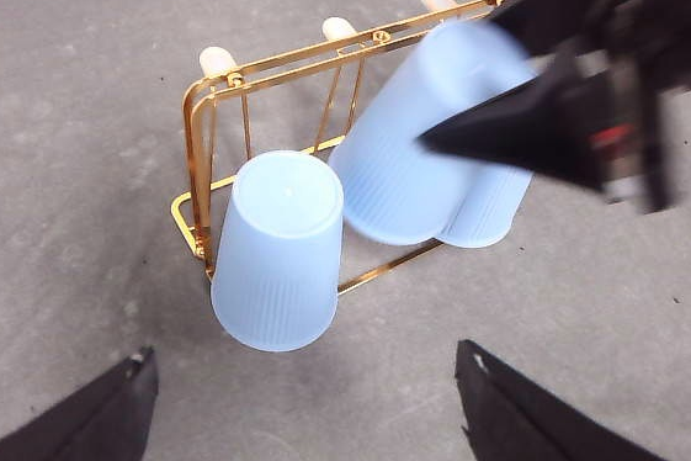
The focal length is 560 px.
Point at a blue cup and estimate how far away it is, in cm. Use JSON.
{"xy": [278, 255], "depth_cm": 27.8}
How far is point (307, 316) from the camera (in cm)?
32.8
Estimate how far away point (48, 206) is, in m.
0.428
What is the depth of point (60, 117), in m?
0.473
